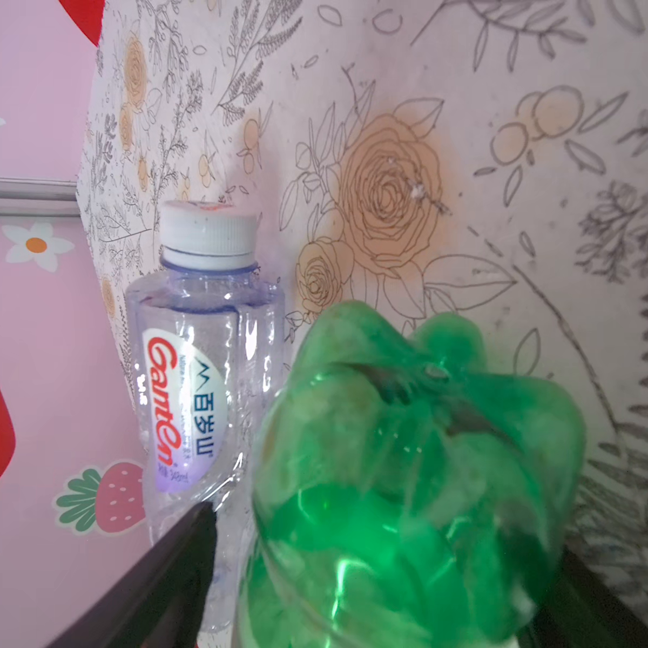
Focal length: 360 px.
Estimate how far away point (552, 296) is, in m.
0.082
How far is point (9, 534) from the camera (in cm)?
33.1
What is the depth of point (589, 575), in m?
0.068
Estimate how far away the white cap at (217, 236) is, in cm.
11.7
